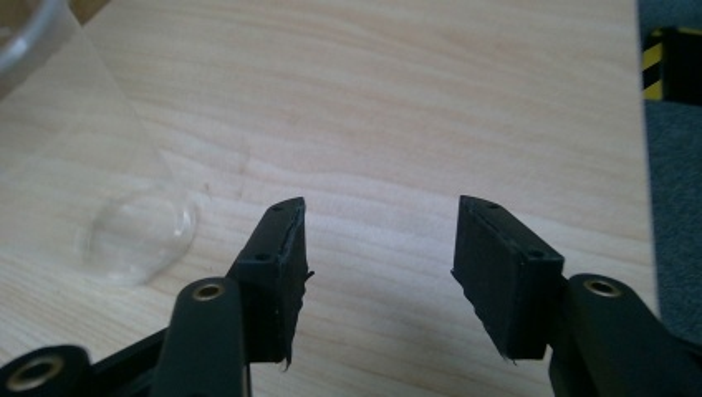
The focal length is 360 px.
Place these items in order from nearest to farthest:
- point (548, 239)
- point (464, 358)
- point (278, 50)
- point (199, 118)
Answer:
point (464, 358) → point (548, 239) → point (199, 118) → point (278, 50)

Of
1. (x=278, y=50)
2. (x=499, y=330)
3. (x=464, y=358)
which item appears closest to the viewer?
(x=499, y=330)

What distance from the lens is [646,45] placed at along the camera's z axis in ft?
3.68

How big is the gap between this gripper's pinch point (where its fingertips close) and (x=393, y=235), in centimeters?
3.6

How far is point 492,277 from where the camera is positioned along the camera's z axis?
0.08 metres

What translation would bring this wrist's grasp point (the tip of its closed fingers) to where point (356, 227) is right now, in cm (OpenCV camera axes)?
(-0.6, 0.5, 3.7)

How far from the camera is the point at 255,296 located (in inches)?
2.78

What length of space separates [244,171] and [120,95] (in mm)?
94

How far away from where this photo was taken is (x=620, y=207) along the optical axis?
0.484 ft

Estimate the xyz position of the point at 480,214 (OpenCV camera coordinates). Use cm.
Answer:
(3.2, 0.4, 8.7)

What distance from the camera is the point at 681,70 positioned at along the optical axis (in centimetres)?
105.3

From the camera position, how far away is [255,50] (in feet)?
0.69

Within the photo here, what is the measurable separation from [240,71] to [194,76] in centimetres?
2.6

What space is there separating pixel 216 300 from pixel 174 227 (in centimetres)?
10.4

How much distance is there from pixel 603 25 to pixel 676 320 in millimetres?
815

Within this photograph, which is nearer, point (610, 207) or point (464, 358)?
point (464, 358)

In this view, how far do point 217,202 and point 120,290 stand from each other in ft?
0.17

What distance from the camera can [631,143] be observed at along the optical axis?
0.536ft

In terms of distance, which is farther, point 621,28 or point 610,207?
point 621,28

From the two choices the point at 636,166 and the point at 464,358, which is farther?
the point at 636,166

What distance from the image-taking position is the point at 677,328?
72.3cm

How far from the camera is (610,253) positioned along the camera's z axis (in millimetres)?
138

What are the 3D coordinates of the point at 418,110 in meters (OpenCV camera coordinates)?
(0.034, -0.044, 0.180)

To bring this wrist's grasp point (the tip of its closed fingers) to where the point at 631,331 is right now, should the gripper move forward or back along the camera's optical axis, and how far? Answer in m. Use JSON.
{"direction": "back", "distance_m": 0.057}

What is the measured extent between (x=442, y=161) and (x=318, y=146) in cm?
5.8

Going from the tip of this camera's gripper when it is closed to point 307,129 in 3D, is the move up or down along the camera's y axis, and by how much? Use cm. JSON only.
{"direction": "up", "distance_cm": 4.0}

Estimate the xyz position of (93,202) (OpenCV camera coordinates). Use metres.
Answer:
(-0.116, 0.002, 0.161)
